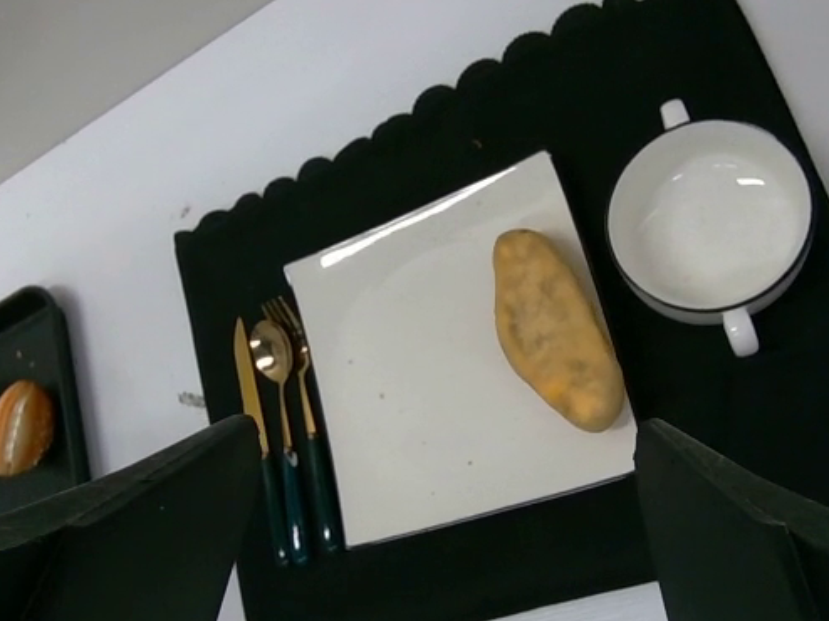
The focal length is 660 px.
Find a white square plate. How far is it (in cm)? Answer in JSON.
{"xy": [442, 437], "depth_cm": 43.8}
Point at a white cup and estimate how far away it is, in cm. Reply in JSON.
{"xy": [710, 210], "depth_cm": 38.0}
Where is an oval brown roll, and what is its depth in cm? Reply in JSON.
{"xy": [24, 415], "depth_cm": 57.0}
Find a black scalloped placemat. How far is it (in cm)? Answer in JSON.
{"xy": [826, 415], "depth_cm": 35.5}
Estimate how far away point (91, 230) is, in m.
0.62
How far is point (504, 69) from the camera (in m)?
0.46
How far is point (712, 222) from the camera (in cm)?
38.0
